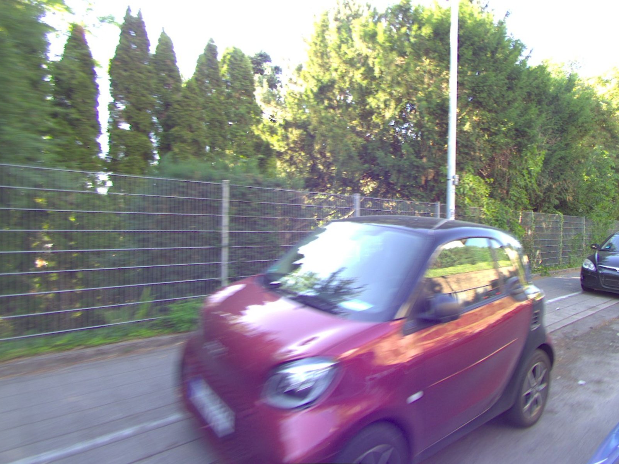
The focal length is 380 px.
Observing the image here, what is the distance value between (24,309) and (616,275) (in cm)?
1211

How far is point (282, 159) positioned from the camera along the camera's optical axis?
12.3 meters

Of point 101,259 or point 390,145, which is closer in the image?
point 101,259

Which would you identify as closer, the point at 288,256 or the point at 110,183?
the point at 288,256

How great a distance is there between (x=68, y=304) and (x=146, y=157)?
3361mm

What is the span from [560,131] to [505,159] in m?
2.89

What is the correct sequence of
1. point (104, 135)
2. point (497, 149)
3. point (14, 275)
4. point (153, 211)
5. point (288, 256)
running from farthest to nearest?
point (497, 149) > point (104, 135) > point (14, 275) > point (153, 211) > point (288, 256)

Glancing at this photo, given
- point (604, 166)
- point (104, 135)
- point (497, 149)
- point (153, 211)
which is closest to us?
point (153, 211)

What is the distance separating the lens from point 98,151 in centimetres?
834

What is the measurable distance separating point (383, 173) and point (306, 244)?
5867mm

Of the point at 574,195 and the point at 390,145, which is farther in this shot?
the point at 574,195

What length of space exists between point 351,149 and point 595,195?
13.2m

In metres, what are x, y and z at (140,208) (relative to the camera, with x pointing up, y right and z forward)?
(0.29, -2.17, 5.04)

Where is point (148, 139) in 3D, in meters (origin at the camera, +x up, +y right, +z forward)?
(2.05, -3.69, 8.99)

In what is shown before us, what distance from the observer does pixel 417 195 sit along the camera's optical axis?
27.9 feet

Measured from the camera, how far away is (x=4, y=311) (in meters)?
7.92

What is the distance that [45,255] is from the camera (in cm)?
861

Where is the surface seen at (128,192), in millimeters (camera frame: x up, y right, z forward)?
(425, -2028, 4407)

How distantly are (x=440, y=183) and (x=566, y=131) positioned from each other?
6.31 metres

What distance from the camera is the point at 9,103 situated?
4761 mm

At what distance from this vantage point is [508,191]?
34.4 ft

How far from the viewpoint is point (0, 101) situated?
4.54m

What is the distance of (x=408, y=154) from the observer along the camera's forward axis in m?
8.58
